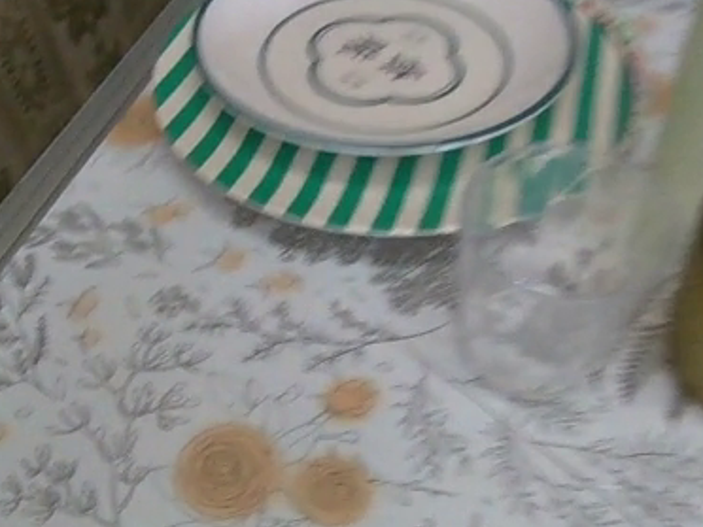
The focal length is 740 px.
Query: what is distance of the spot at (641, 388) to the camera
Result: 29.7 centimeters
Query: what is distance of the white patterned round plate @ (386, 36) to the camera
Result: 41.6 centimeters
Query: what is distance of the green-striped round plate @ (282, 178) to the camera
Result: 34.9 centimeters
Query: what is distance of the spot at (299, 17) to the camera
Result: 42.7 centimeters
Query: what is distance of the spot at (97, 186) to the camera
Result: 37.8 centimeters
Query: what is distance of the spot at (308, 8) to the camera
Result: 43.3 centimeters
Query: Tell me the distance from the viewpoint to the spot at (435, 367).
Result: 30.4 centimeters
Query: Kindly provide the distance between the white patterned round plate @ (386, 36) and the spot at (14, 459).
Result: 28.7 centimeters
